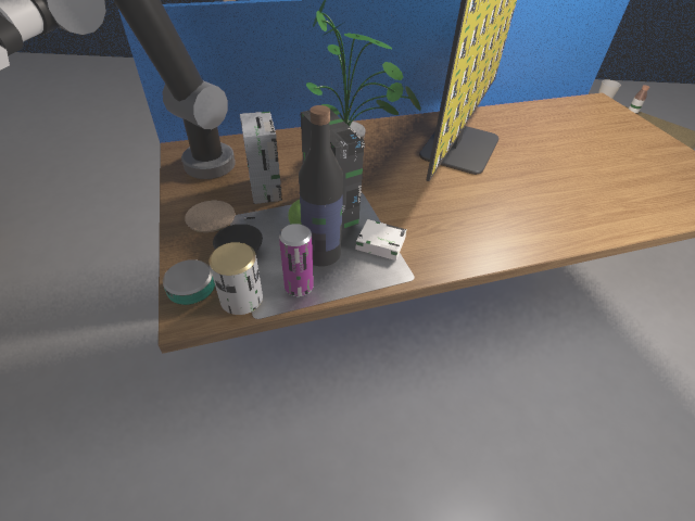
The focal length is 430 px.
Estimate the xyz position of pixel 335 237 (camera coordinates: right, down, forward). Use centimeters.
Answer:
(-2.3, -4.3, 79.2)

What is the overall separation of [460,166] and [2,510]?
159.5 centimetres

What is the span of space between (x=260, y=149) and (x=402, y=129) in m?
0.507

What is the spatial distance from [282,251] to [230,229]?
0.216 metres

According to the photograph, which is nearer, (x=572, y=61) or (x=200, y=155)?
(x=200, y=155)

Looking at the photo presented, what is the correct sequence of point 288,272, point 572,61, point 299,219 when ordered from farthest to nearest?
point 572,61 > point 299,219 > point 288,272

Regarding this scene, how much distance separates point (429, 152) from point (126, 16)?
0.721 meters

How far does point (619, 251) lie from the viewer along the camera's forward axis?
3.013 ft

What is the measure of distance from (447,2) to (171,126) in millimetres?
823

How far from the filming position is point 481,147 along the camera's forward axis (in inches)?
45.33

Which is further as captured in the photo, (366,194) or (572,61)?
(572,61)

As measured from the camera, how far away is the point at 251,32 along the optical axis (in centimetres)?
107.0

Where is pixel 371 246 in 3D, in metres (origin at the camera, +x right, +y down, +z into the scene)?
(0.048, -0.027, 0.848)

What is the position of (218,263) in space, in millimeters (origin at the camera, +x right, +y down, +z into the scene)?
(-203, 4, 679)

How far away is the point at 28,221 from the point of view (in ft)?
6.858

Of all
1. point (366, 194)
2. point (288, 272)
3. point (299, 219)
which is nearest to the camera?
point (288, 272)

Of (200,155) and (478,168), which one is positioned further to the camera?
(478,168)

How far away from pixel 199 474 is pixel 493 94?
1520mm

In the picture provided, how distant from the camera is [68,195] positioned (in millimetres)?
2242

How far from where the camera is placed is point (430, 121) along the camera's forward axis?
126.5 cm

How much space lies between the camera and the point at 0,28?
2.016 ft

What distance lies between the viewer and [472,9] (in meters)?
0.729

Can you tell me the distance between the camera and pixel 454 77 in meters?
0.783
